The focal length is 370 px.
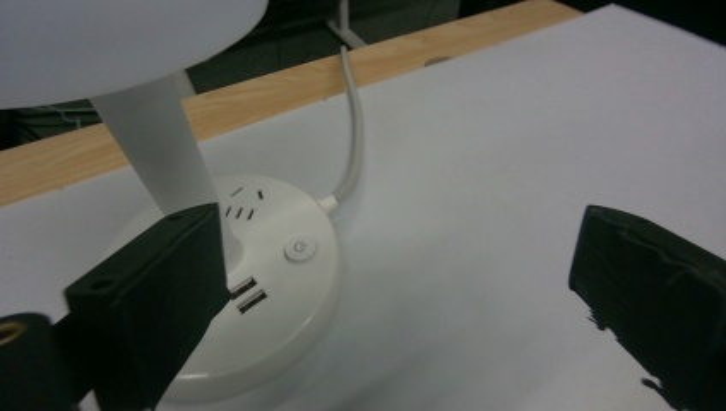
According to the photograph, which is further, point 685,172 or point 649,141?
point 649,141

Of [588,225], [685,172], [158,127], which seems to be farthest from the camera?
[685,172]

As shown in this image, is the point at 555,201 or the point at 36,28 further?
the point at 555,201

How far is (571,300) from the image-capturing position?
198 millimetres

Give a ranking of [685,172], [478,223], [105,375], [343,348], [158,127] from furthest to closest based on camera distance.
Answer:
1. [685,172]
2. [478,223]
3. [343,348]
4. [158,127]
5. [105,375]

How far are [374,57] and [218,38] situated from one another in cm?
34.7

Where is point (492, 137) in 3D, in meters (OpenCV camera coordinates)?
(0.101, -0.052, 0.286)

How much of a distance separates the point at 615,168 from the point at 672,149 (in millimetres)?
57

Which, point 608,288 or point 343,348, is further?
point 343,348

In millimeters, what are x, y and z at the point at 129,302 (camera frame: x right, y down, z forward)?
(-38, 16, 60)

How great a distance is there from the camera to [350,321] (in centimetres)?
18.9

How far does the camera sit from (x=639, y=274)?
0.071 metres

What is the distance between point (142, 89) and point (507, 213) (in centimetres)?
20.8

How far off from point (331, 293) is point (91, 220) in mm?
168

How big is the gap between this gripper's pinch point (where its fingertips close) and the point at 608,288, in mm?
55

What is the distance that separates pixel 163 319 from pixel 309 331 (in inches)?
3.94

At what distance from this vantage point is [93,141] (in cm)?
31.1

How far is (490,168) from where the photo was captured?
0.263 m

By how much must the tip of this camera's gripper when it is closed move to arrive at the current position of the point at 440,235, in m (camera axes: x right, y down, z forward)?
(0.037, 0.012, 0.112)

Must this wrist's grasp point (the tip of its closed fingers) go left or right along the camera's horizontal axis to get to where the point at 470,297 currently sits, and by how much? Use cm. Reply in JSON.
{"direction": "right", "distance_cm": 4.8}

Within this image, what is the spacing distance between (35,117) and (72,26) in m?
1.702

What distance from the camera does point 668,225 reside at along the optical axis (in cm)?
23.1

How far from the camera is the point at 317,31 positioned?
5.831 feet

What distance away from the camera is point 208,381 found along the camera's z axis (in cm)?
14.6

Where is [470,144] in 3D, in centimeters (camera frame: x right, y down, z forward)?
(8.2, -4.6, 28.1)

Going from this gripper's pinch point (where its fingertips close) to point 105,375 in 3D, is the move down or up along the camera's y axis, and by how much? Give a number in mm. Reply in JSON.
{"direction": "down", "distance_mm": 22}

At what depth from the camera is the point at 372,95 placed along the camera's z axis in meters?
0.321
